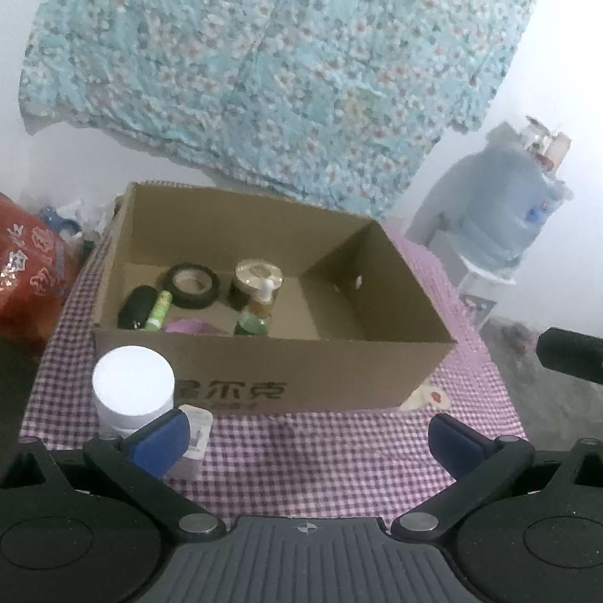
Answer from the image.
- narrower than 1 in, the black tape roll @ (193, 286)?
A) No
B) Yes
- A
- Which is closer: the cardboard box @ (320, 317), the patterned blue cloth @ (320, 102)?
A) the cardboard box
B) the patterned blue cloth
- A
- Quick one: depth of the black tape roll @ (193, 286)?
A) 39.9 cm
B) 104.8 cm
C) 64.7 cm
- A
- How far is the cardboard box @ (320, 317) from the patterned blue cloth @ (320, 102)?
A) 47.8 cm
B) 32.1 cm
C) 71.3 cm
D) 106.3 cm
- C
